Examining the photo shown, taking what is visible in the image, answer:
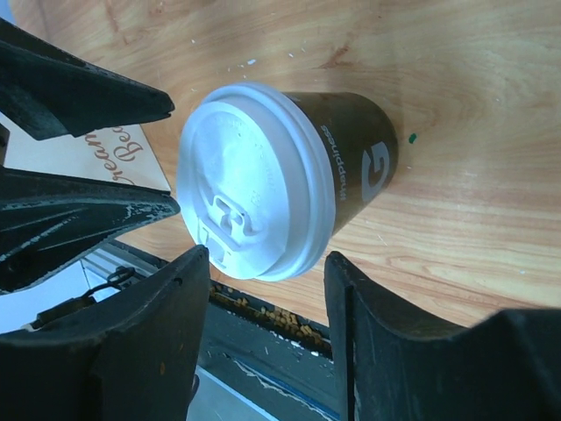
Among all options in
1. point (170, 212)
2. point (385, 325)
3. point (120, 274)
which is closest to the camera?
point (385, 325)

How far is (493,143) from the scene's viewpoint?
18.1 centimetres

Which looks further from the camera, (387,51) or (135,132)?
(135,132)

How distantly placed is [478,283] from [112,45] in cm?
41.2

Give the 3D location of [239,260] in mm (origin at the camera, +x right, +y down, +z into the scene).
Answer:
(-18, 22, 165)

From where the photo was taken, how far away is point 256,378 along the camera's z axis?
16.23 inches

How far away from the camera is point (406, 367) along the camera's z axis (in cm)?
5.1

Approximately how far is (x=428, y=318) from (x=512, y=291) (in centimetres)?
15.3

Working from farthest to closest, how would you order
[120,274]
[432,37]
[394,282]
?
1. [120,274]
2. [394,282]
3. [432,37]

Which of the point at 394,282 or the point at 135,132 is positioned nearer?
the point at 394,282

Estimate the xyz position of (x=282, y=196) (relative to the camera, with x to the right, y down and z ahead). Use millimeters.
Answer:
(1, -5, 140)

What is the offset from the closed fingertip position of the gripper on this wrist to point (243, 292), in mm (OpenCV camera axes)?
(-35, 73, 267)

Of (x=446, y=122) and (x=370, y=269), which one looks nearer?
(x=446, y=122)

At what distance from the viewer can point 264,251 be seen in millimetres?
154

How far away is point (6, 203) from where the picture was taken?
0.12 metres

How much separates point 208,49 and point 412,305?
275mm

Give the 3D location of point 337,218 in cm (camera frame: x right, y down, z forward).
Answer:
(2.5, 0.4, 16.3)

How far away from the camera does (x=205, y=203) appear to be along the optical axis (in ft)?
0.59

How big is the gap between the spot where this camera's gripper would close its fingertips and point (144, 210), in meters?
0.06

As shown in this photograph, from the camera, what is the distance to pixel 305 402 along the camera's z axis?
36.3 centimetres

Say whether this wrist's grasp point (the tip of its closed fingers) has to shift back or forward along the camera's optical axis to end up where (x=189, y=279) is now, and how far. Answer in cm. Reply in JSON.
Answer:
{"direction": "back", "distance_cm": 3.5}

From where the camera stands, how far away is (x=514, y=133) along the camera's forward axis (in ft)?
0.57

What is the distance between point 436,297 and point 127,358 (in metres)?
0.21

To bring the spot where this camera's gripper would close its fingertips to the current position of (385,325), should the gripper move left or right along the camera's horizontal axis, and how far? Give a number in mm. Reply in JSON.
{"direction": "right", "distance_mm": 25}

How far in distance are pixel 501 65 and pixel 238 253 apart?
0.15 metres

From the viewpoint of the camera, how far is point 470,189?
0.20m

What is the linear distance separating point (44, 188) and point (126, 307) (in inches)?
2.94
